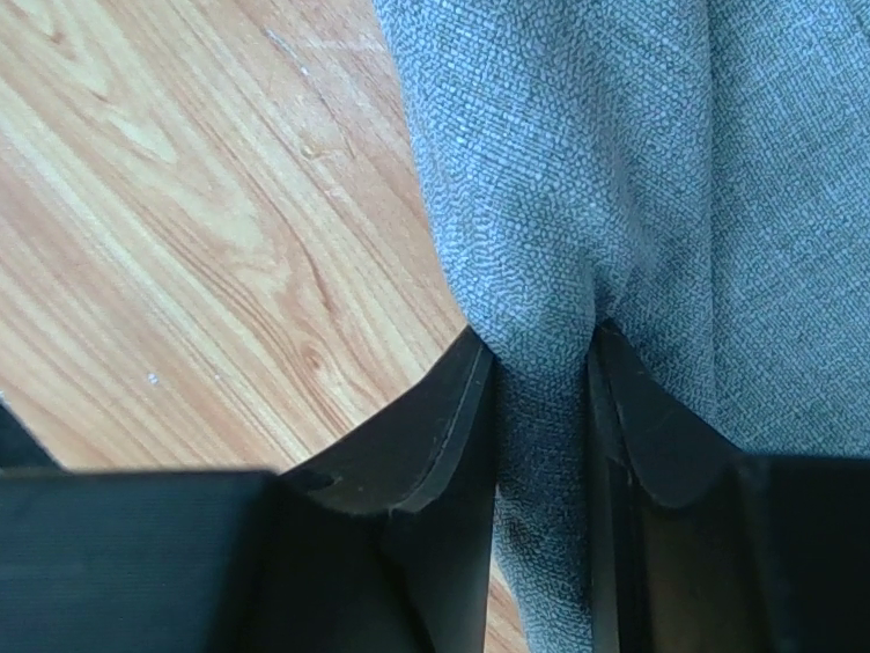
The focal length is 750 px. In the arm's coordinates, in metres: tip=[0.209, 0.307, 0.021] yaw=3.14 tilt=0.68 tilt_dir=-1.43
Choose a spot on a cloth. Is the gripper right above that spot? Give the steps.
Cloth: pixel (715, 174)
Where the gripper would land: (536, 340)
Error right in the picture ≈ 0.034 m
Error up in the picture ≈ 0.033 m
Picture right, in the arm's axes = (cos(yaw), sin(yaw)) = (cos(3.14), sin(3.14)) = (-1.000, 0.002)
Picture up, in the arm's axes = (-sin(yaw), cos(yaw)) = (-0.002, -1.000)
Move = error right × picture right + error up × picture up = 0.034 × (-1.000, 0.002) + 0.033 × (-0.002, -1.000) = (-0.034, -0.033) m
Goal = tip + move = (0.209, 0.307) + (-0.034, -0.033) = (0.175, 0.274) m
Distance to move = √((-0.034)² + (-0.033)²) = 0.047 m
Lined up (within 0.02 m)? 0.047 ≥ 0.02, so no
